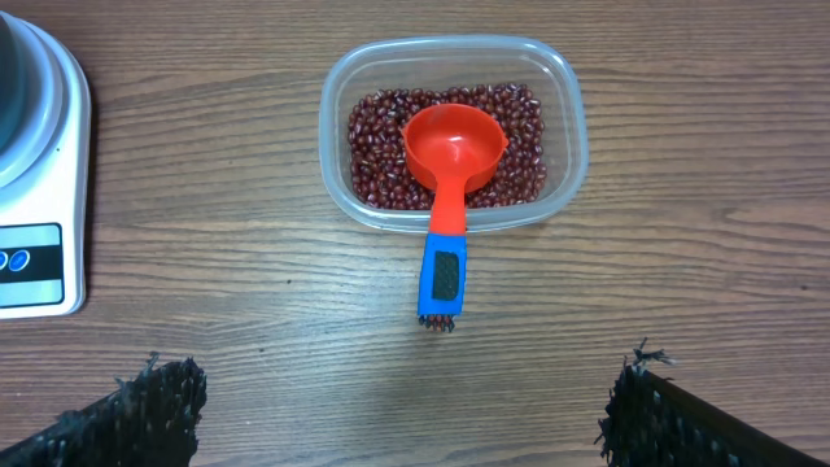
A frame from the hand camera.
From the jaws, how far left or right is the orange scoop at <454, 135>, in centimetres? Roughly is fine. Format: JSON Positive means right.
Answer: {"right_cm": 3}
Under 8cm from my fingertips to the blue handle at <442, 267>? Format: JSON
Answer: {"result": false}
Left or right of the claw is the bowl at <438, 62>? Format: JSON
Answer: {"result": "right"}
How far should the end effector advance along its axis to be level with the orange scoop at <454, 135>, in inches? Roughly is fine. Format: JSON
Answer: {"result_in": 9}
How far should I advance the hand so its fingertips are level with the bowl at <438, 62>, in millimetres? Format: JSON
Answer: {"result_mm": 218}
